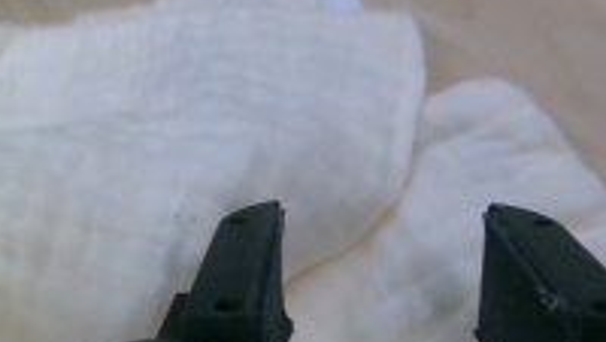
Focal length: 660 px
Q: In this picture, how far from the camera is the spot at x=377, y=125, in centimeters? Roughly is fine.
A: 15 cm
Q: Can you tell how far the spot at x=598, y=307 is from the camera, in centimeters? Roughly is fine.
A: 7 cm
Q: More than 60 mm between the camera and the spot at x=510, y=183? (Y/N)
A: Y
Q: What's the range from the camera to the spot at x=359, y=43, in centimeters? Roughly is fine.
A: 17 cm
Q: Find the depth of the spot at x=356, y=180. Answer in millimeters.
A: 140 mm
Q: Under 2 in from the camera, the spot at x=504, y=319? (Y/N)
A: N
